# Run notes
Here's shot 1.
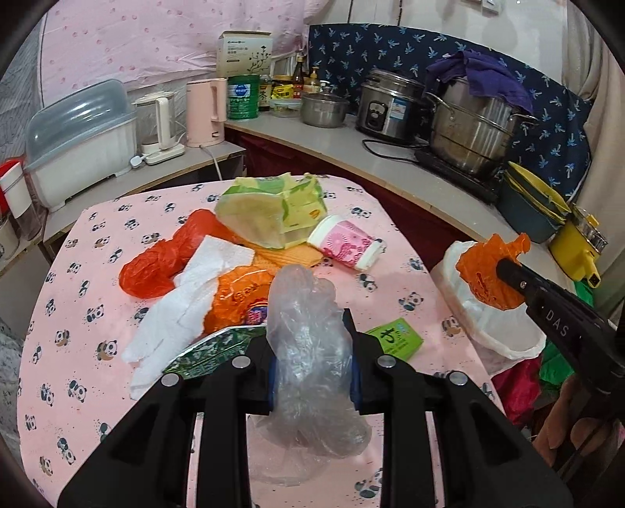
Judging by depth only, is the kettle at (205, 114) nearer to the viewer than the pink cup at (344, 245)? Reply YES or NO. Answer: NO
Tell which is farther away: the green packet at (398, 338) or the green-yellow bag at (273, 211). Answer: green-yellow bag
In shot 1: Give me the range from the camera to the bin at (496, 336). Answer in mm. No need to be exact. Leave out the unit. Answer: 240
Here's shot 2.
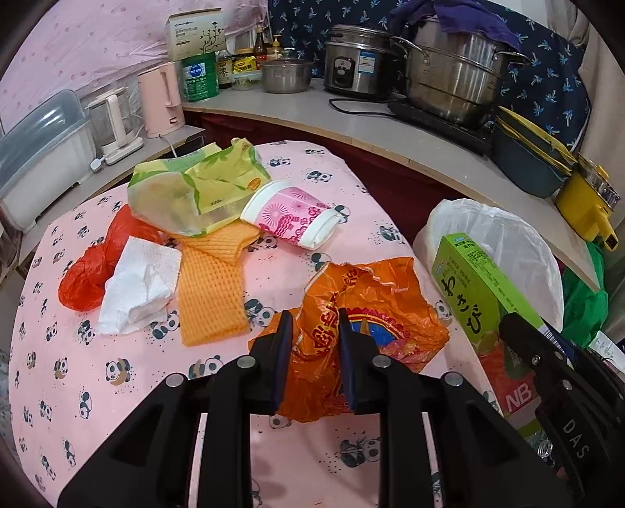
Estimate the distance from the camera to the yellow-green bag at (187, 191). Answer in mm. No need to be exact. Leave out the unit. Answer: 193
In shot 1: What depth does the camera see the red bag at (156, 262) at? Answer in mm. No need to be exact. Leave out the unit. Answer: 243
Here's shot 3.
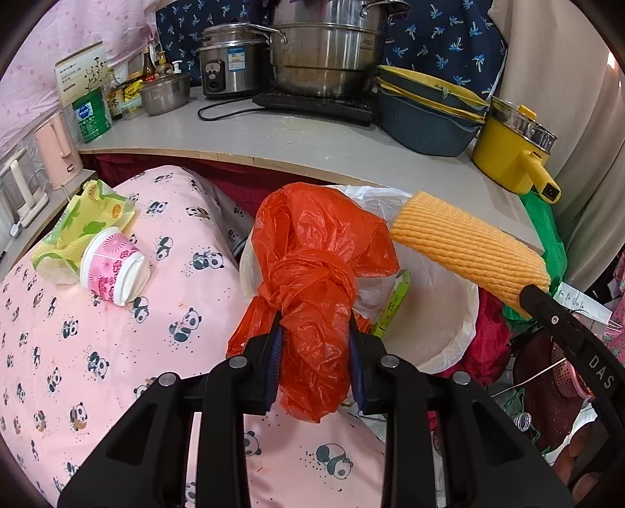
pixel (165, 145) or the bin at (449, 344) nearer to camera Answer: bin at (449, 344)
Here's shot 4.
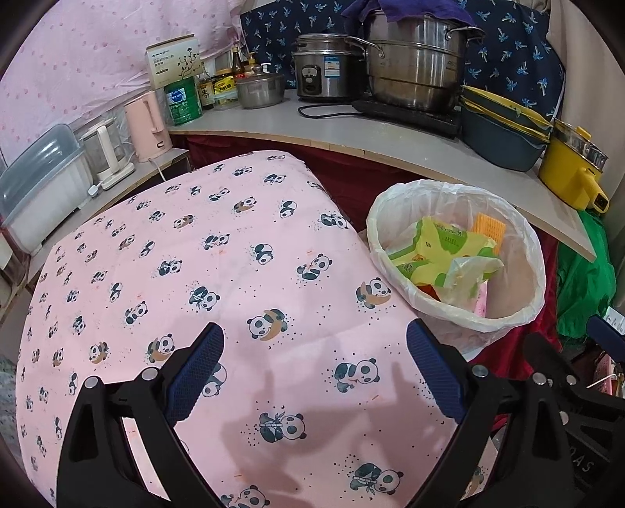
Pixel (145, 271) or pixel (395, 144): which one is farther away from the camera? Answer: pixel (395, 144)
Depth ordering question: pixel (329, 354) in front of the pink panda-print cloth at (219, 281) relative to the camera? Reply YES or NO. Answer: YES
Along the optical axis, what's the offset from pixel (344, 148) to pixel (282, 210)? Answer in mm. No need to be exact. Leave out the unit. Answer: -89
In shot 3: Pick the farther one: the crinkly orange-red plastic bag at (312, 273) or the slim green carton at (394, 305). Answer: slim green carton
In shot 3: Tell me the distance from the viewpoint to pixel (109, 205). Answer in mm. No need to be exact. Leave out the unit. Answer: 241
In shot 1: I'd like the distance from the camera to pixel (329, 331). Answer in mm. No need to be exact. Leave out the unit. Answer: 93
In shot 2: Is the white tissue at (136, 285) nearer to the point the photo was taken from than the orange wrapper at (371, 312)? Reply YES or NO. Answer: NO
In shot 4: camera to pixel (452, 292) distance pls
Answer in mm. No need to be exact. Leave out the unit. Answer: 173
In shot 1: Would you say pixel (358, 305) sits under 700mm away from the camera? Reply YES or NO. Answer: YES
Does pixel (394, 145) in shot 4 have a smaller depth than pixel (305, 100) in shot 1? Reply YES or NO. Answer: YES
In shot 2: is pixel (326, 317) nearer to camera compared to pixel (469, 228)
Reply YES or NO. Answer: YES
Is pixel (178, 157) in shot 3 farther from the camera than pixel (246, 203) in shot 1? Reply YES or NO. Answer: YES
